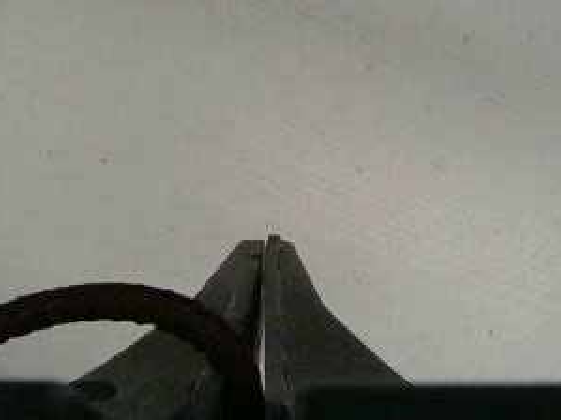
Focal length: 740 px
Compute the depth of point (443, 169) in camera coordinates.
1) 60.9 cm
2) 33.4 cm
2) 33.4 cm
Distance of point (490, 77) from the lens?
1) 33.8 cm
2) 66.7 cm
1) 33.8 cm
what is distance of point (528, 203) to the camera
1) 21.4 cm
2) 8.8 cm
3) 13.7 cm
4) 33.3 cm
4) 33.3 cm
